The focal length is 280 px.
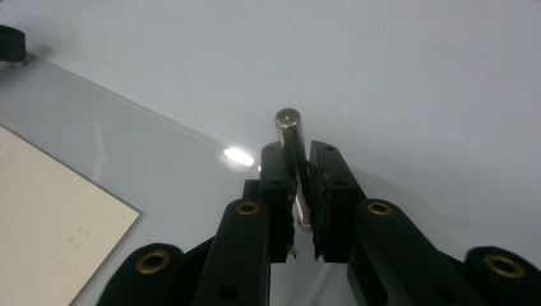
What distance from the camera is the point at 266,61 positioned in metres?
0.192

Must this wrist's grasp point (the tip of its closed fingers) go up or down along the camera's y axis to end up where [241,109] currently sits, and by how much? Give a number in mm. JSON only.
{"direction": "up", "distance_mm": 33}

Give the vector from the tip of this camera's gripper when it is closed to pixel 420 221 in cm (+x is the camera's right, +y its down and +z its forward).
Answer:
(5.3, 2.2, 0.1)

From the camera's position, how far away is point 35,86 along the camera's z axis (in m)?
0.240

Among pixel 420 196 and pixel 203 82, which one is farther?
pixel 203 82

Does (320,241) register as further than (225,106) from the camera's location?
No

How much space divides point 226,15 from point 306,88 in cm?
12.1

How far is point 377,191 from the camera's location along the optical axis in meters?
0.124

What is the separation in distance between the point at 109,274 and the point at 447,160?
0.539 feet

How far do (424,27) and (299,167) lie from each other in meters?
0.152

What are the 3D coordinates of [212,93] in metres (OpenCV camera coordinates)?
(-0.038, -0.039, 0.185)

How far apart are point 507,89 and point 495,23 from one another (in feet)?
0.186

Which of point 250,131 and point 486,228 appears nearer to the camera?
point 486,228

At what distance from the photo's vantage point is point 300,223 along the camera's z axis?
3.85 inches

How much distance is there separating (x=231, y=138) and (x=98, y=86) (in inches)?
5.39

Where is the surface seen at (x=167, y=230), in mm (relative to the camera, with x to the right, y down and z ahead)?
(-50, 38, 135)

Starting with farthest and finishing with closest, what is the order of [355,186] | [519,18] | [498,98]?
[519,18], [498,98], [355,186]

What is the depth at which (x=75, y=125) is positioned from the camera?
0.647 ft

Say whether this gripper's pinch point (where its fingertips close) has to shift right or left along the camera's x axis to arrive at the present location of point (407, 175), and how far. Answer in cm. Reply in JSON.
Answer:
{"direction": "right", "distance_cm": 5.3}

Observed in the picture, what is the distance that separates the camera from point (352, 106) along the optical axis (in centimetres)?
15.4

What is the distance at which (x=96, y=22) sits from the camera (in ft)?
0.949

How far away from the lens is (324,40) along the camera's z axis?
19.2 cm

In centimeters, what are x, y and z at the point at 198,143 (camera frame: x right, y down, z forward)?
(-4.2, -0.5, 16.3)

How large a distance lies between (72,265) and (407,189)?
163 mm

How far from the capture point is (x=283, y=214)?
0.078 metres

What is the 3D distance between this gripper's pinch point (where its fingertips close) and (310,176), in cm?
1.8

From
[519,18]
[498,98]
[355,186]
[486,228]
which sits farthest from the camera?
[519,18]
